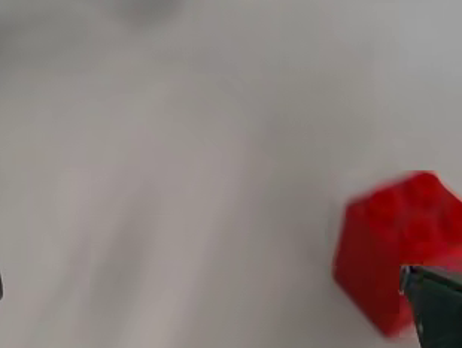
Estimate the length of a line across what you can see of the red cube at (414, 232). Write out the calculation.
True size ≈ 4.8 cm
Edges: (346, 293), (457, 196)
Apparent size = √((457 − 346)² + (293 − 196)²) = 147 px
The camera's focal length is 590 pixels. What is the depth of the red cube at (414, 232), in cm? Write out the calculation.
Depth = focal length × true size / apparent size = 590 × 4.8 / 147 = 19.3 cm
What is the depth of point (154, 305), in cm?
21.4
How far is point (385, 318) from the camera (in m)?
0.194
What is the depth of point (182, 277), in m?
0.221
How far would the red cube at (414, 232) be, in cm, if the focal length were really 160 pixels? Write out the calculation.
Depth = focal length × true size / apparent size = 160 × 4.8 / 147 = 5.2 cm
